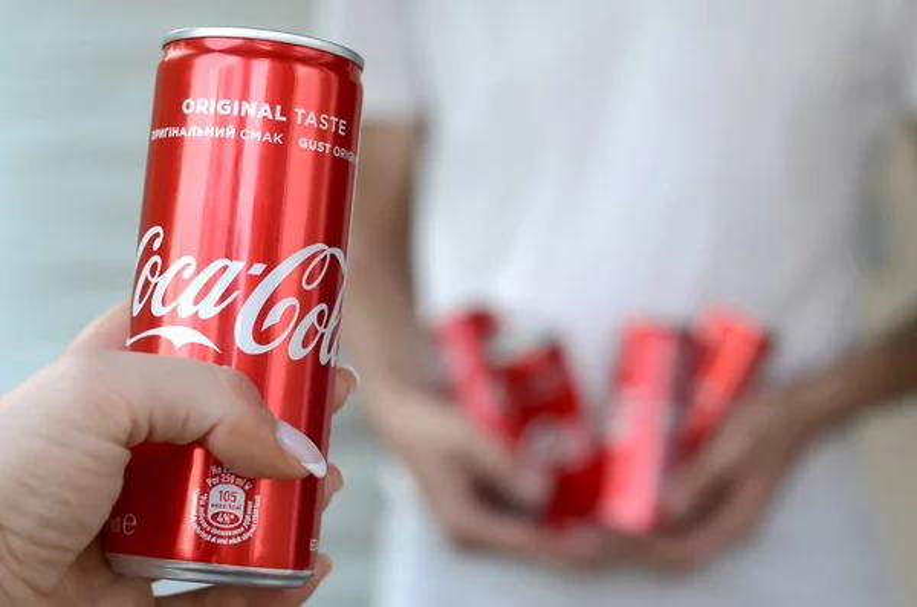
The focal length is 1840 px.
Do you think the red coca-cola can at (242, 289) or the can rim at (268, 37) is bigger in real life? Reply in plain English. The red coca-cola can is larger.
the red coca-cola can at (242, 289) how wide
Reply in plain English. I'd estimate 5.1 cm.
